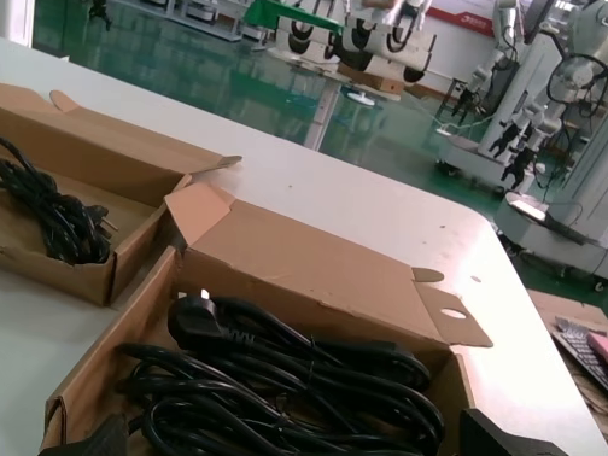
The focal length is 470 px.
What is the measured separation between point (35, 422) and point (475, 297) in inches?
19.04

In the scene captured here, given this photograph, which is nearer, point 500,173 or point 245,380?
point 245,380

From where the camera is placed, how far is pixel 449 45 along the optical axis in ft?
15.79

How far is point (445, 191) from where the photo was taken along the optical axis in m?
2.95

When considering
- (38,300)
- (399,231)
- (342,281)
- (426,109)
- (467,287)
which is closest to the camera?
(38,300)

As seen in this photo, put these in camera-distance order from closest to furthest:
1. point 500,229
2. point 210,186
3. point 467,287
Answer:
1. point 210,186
2. point 467,287
3. point 500,229

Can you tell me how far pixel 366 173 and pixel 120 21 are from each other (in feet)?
13.29

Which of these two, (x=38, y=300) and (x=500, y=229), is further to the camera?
(x=500, y=229)

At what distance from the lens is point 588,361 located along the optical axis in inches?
46.92

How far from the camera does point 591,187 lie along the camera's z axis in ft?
6.67

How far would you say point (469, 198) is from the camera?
9.695ft

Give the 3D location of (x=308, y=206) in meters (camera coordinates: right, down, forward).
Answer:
(0.005, -0.029, 0.650)

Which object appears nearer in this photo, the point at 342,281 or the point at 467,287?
the point at 342,281

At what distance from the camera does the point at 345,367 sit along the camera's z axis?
34.2 cm

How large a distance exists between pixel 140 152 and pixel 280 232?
18.7 cm

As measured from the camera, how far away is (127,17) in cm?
422.2

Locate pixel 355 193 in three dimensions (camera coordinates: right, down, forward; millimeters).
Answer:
(80, -54, 749)

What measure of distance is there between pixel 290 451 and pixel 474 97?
425.9 centimetres

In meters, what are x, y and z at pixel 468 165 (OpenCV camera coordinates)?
(1.003, -0.379, 2.943)

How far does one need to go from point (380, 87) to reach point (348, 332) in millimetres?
1466

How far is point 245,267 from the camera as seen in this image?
399 millimetres

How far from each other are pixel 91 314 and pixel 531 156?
2.09 m

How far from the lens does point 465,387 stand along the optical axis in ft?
1.08
